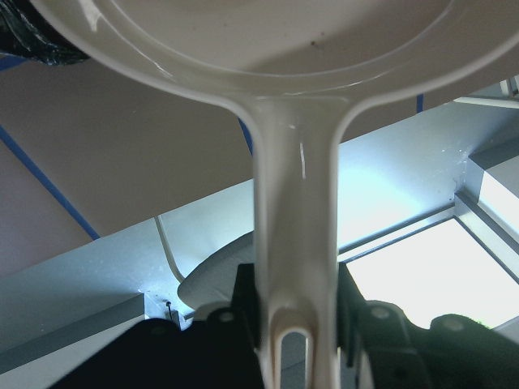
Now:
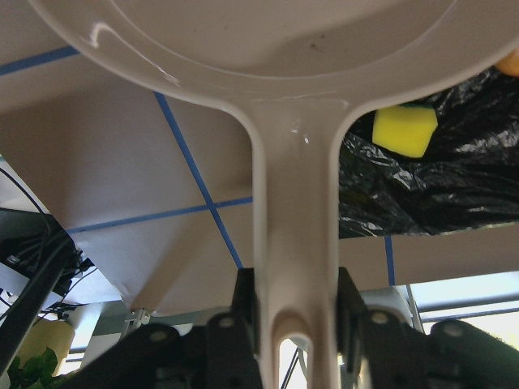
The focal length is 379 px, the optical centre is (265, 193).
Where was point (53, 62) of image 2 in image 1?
out of view
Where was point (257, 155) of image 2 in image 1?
moved
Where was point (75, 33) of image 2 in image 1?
moved
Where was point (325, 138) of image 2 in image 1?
moved
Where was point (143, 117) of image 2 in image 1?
out of view
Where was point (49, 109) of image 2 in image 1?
out of view
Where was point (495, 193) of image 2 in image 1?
out of view
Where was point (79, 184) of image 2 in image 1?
out of view
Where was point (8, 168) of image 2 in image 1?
out of view
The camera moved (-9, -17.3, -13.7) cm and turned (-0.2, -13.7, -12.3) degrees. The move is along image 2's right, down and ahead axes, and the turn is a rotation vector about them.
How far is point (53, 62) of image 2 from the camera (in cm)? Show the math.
Same point in image 1: out of view, so can't triangulate
Depth ≈ 40.8 cm
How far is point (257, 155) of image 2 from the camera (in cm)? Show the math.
Same point in image 1: it moved, so can't triangulate
Depth ≈ 13.9 cm
